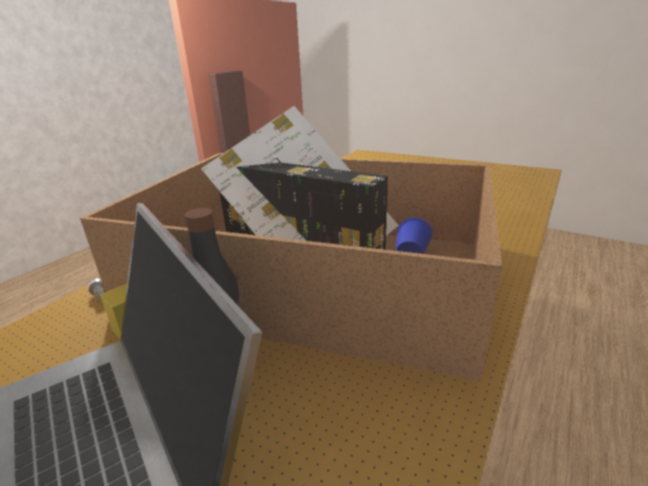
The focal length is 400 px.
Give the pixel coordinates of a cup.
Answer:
[413,236]

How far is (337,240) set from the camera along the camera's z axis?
65.8 centimetres

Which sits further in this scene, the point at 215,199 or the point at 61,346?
the point at 215,199

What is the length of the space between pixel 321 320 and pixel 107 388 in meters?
0.287

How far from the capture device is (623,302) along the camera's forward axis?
2.073 metres

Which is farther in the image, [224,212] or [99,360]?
[224,212]

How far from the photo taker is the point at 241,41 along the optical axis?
2.055 meters

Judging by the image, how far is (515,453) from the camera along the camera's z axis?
1.355 metres

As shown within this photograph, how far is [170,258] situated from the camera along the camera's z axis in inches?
16.91

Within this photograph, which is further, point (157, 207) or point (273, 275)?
point (157, 207)

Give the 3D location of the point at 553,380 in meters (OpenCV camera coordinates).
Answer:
(0.934, 0.559, 1.631)

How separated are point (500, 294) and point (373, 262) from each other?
1.040ft

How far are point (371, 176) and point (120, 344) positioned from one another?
451mm

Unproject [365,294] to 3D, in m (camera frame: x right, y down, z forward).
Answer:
(0.052, 0.065, 0.510)

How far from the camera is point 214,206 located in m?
0.943

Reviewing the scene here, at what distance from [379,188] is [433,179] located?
25.4 cm

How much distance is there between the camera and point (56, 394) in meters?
0.506

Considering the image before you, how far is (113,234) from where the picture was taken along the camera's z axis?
60.7 centimetres
